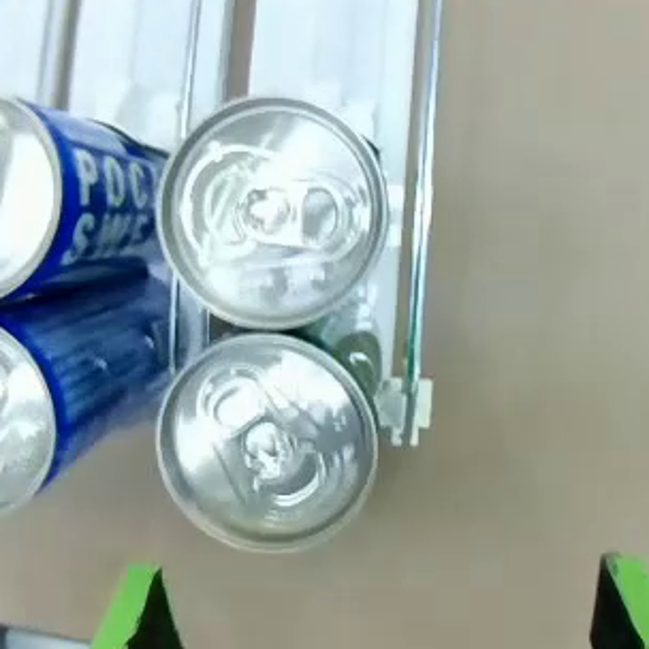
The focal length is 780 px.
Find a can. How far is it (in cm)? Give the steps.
Location: (270, 191)
Endpoints: (192, 292), (353, 130)
Apparent size = sqrt((353 - 192)^2 + (292 - 130)^2) = 228 px
Physical size ≈ 5.1 cm
Distance = focal length * physical size / apparent size = 780 * 5.1 / 228 = 17.4 cm
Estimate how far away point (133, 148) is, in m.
0.229
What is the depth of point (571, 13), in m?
0.298
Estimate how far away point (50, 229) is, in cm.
16.7
